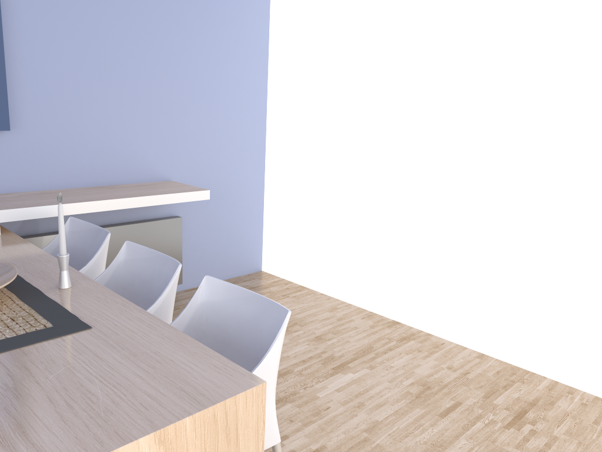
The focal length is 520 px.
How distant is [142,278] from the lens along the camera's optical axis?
88.2 inches

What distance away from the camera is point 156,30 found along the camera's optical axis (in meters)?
3.41

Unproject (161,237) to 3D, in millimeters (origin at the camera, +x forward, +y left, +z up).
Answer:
(3633, 973, -80)

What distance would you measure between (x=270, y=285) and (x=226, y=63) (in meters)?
1.72

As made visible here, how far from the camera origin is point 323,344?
316cm

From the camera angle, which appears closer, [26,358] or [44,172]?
[26,358]

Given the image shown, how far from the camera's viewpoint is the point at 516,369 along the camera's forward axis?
2964 mm

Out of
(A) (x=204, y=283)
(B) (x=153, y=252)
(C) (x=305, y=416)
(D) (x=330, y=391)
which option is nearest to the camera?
(A) (x=204, y=283)

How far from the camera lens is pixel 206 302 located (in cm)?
187

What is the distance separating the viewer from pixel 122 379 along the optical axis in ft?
4.24

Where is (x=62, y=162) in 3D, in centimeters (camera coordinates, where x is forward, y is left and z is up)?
(313, 144, 38)

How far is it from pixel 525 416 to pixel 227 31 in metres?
3.11

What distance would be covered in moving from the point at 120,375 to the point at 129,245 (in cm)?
104

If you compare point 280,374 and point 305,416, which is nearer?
point 305,416

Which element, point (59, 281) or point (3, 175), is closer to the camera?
point (59, 281)

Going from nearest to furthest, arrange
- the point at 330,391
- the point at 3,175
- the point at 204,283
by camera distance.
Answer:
the point at 204,283 → the point at 330,391 → the point at 3,175

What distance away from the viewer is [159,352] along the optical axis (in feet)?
4.71

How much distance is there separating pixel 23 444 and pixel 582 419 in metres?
2.45

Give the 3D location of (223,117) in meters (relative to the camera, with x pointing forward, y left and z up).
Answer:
(3.91, 0.58, 0.81)

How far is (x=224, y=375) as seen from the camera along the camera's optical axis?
1.33m

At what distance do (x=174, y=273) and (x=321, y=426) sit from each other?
3.27 ft

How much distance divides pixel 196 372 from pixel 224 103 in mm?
2880

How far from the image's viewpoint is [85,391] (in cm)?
123
